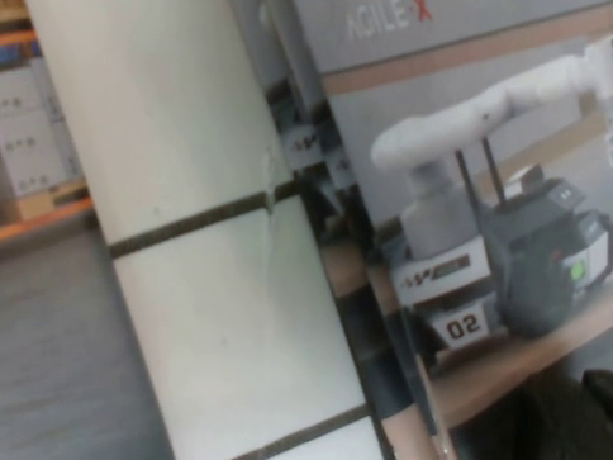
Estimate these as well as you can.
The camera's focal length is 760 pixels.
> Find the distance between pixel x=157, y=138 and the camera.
11.5 centimetres.
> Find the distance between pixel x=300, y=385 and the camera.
12.7 centimetres.
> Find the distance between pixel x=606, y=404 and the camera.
10.1 centimetres.
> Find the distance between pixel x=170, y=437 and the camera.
12.0 centimetres.
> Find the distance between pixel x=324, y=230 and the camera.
12.4 centimetres.
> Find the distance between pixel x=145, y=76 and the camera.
11.3 centimetres.
